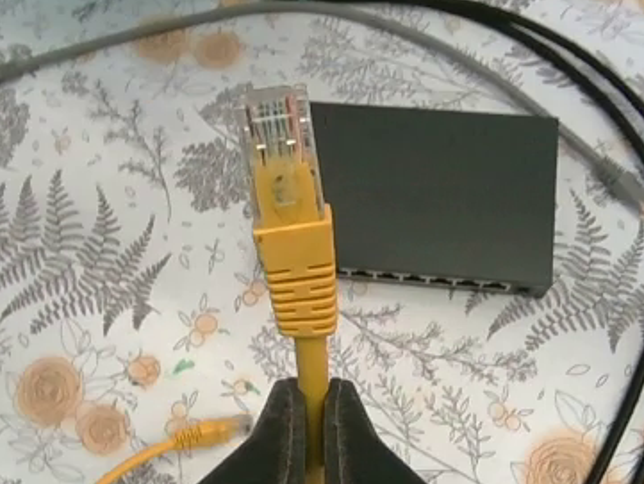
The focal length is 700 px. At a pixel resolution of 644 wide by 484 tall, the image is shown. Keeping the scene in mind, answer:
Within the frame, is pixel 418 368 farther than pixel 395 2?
No

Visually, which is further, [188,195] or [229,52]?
[229,52]

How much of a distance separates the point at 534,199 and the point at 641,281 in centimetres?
7.7

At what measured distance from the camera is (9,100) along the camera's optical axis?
471mm

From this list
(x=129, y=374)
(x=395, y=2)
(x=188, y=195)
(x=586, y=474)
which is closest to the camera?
(x=586, y=474)

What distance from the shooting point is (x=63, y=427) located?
1.276 feet

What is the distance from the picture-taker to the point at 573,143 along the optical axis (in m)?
0.42

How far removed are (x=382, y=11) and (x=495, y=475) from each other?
29.5 centimetres

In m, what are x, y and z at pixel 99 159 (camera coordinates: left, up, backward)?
(0.141, 0.051, -0.448)

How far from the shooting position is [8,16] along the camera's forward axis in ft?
1.63

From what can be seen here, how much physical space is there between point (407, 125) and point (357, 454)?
12.84 inches

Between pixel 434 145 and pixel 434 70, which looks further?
pixel 434 70

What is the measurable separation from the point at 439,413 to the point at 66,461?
0.21 m

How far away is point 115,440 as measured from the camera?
0.38 metres

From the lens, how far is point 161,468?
0.38m

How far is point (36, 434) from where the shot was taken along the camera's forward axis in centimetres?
38.9

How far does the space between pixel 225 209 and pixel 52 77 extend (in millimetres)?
157

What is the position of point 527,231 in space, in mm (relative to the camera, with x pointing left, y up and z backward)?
(-110, 5, -378)

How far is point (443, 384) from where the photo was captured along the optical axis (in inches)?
14.84

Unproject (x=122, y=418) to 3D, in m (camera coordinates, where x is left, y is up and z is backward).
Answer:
(0.113, -0.100, -0.388)

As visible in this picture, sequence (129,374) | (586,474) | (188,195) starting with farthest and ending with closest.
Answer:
(188,195)
(129,374)
(586,474)

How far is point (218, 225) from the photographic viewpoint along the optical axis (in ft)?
1.39

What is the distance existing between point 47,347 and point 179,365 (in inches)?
3.20
